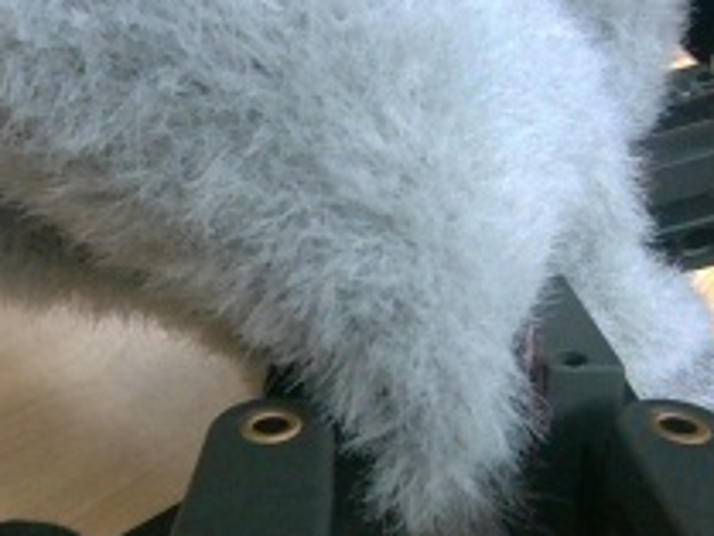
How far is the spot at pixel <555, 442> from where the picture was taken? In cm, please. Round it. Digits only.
8

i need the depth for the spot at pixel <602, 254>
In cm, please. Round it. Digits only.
11

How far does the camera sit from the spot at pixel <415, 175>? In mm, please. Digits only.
89

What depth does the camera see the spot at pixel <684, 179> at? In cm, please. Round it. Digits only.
11

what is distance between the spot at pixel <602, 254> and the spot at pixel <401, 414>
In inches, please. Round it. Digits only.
2

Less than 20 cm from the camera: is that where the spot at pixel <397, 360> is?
Yes

